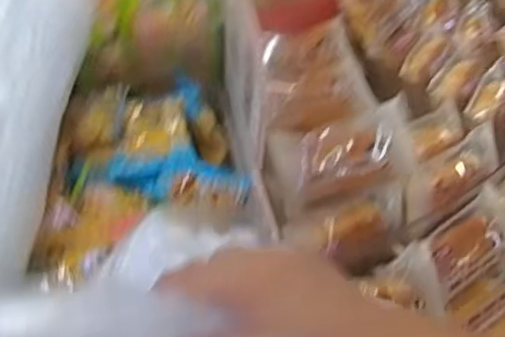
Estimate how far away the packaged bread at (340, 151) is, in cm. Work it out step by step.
Endpoints: (265, 181), (412, 142)
Real size ~ 16.0 cm
Size in the image = sqrt((412 - 265)**2 + (181 - 142)**2) = 152 px
Focal length ~ 610 px
Distance = focal length * real size / size in the image = 610 * 16.0 / 152 = 64.2 cm
